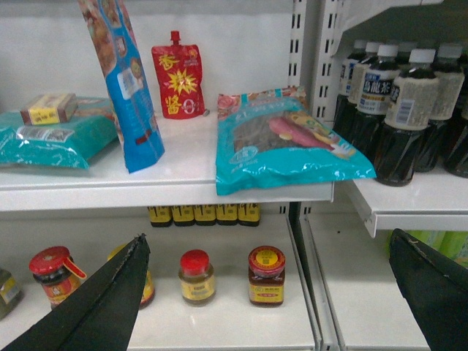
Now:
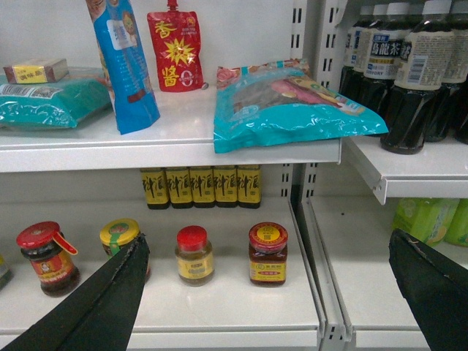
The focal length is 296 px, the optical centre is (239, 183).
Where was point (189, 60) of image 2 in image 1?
[191, 89]
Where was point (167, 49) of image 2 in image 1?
[170, 80]
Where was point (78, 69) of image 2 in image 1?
[86, 100]
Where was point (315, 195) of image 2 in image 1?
[312, 212]
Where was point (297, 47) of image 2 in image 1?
[294, 75]
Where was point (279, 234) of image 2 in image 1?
[277, 258]
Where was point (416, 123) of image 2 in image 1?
[405, 159]
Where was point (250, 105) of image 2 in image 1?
[249, 146]
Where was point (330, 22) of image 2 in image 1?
[325, 52]
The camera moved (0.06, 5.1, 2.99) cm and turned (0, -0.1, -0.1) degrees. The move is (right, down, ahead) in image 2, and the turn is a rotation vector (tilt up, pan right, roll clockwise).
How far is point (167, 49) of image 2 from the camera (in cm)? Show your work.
In image 1: (170, 80)
Lens distortion: small
With the camera's turn undone = (170, 80) rotated by (0, 0.1, 0.1) degrees = (171, 80)
Parallax in y = 80 - 49 = 31 px
Pixels from centre = 80 - 183 = -103 px
Depth = (focal length · move down - pixels from centre · move ahead) / parallax = (296 · 5.1 - (-103) · 2.99) / 31 = (1509.6 - (-307.97)) / 31 = 1817.57 / 31 = 58.6 cm
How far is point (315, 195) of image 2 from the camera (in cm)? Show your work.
In image 1: (312, 212)
Lens distortion: small
With the camera's turn undone = (312, 212) rotated by (0, 0.1, 0.1) degrees = (312, 212)
Parallax in y = 212 - 195 = 17 px
Pixels from centre = 212 - 183 = 29 px
Depth = (focal length · move down - pixels from centre · move ahead) / parallax = (296 · 5.1 - 29 · 2.99) / 17 = (1509.6 - 86.71) / 17 = 1422.89 / 17 = 83.7 cm
